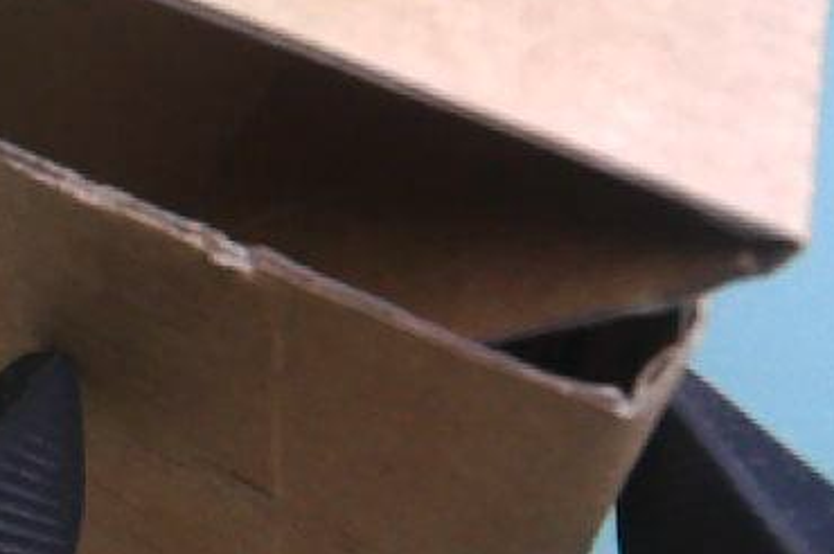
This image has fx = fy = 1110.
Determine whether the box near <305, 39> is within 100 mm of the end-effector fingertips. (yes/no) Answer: Yes.
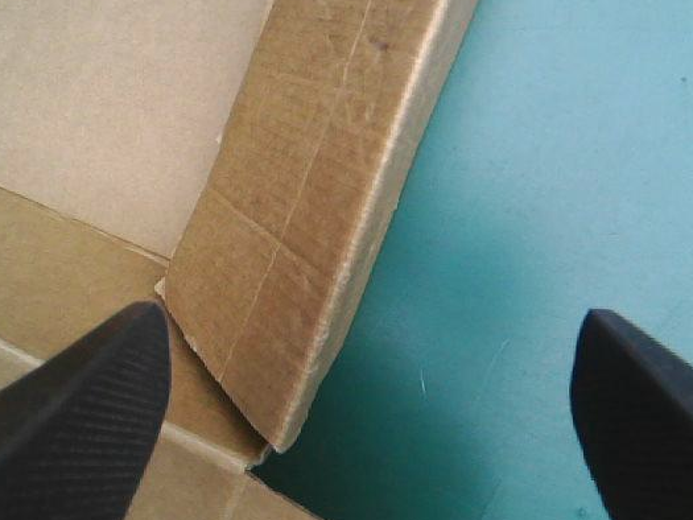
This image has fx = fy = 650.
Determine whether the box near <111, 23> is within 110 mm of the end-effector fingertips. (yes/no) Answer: No.
